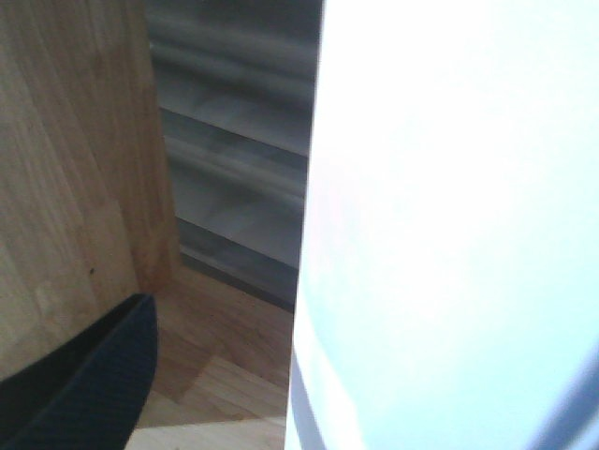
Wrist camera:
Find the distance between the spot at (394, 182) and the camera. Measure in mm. 90 mm
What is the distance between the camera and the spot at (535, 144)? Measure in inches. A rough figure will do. 3 in
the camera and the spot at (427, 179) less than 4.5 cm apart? No
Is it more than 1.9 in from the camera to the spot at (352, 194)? Yes
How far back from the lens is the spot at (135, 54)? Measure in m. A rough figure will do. 0.46 m
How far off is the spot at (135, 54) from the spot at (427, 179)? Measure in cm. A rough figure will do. 44 cm
